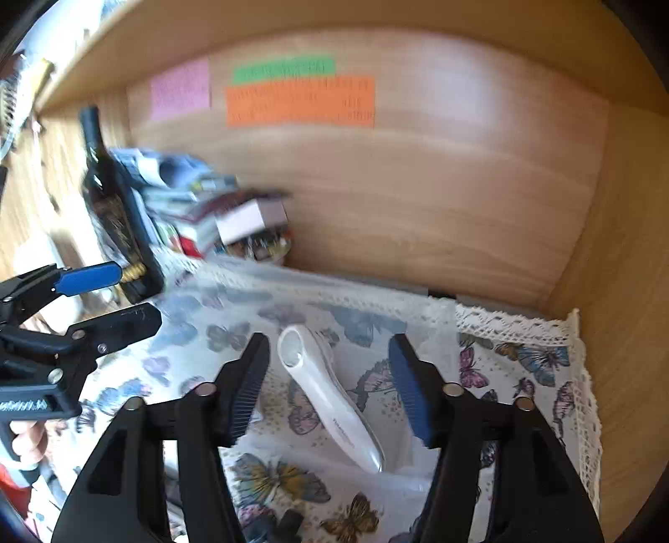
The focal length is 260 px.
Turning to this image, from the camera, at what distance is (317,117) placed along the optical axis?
269 mm

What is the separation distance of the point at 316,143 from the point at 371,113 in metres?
0.079

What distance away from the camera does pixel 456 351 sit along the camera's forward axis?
0.553 ft

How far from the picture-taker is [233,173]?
0.350 metres

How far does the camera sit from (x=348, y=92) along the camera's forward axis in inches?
9.45

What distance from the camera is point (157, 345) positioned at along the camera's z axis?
246mm

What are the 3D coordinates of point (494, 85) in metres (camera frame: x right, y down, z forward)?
(0.181, -0.209, 0.177)

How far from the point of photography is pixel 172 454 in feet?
0.506

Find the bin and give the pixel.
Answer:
(435, 351)

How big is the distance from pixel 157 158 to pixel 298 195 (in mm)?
197

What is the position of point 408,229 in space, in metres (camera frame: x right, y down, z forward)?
(0.105, -0.062, 0.322)

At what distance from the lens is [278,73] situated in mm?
241

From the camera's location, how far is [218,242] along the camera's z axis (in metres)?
0.334

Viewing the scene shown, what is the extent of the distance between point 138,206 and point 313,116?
25.0cm

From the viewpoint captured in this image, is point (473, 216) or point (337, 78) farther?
point (473, 216)

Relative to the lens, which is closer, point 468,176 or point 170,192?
point 468,176

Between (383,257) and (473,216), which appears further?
(383,257)

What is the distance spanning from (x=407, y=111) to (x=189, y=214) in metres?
0.282
